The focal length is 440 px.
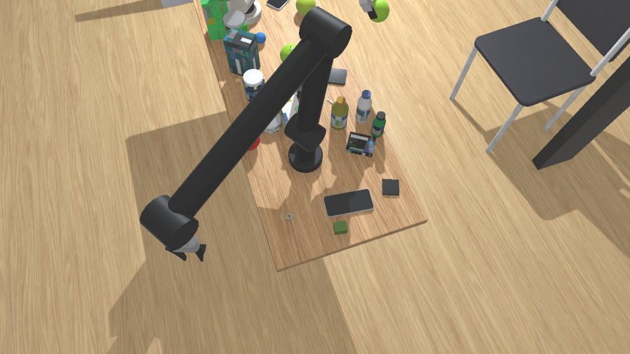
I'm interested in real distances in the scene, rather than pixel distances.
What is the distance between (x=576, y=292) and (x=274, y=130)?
1.612m

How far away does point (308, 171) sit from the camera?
1443mm

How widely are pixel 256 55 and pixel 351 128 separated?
1.435ft

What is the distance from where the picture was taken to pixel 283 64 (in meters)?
1.020

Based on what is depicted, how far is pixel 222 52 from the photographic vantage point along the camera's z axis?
1693 millimetres

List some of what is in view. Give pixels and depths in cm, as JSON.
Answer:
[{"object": "bottle", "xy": [363, 107], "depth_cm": 146.5}, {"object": "jar", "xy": [252, 83], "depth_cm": 148.8}, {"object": "phone", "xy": [348, 203], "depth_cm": 140.2}]

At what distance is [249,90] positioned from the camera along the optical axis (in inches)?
59.64

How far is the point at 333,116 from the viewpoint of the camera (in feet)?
4.846

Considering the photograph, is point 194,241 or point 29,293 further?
point 29,293

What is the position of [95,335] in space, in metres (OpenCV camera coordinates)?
(-0.966, 0.697, 1.918)

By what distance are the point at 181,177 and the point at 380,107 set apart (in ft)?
3.818

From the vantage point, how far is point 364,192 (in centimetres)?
141.9

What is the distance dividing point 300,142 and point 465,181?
1.289 meters

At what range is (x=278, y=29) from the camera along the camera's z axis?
175.2 cm

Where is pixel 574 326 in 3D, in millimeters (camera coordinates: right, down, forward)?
(1168, 672, 1962)

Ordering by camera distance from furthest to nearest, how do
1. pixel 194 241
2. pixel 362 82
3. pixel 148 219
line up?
pixel 362 82, pixel 194 241, pixel 148 219

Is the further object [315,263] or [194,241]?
[315,263]

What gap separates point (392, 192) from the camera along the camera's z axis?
142.2cm
